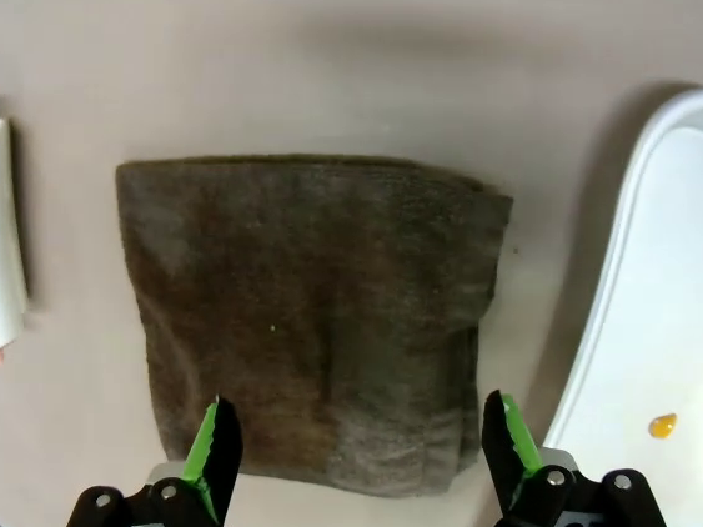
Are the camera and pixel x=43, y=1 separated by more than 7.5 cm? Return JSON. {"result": true}
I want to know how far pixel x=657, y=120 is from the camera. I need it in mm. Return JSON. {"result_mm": 132}
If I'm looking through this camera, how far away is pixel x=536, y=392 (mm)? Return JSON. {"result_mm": 200}
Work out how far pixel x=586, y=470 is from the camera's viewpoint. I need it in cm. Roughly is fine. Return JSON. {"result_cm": 21}
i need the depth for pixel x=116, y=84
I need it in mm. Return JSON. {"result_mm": 176}
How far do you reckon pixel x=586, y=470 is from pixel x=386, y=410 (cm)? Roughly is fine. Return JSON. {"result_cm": 12}
